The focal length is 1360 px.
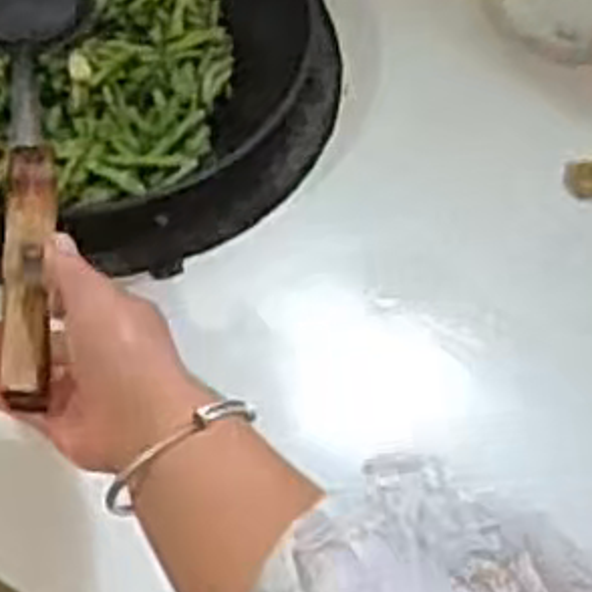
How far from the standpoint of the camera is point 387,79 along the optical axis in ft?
2.867

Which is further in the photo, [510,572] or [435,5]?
[435,5]

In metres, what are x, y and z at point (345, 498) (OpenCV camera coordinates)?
(0.016, 0.067, 0.456)

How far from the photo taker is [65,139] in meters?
0.852

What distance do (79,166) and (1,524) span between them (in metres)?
0.231

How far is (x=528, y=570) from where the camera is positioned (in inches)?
17.72

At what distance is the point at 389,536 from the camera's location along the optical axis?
1.439ft

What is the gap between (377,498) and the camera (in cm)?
45.2

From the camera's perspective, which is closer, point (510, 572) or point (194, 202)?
point (510, 572)

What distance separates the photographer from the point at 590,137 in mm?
874

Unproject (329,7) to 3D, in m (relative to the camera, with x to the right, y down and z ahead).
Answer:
(0.022, -0.191, 0.887)

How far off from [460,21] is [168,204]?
0.791 ft

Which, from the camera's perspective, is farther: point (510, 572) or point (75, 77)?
point (75, 77)

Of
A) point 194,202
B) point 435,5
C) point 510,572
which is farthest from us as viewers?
point 435,5

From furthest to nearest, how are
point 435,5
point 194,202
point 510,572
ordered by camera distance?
point 435,5
point 194,202
point 510,572

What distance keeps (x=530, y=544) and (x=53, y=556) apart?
32.2 centimetres

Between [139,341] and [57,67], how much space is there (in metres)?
0.318

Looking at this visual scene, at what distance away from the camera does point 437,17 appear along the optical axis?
0.906 meters

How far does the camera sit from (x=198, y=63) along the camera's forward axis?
34.32 inches

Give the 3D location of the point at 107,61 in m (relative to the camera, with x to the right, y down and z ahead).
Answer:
(-0.122, -0.152, 0.866)

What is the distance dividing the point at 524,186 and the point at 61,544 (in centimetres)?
36.8

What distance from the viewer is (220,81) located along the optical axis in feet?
2.835

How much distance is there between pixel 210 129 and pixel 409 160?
12.7 cm
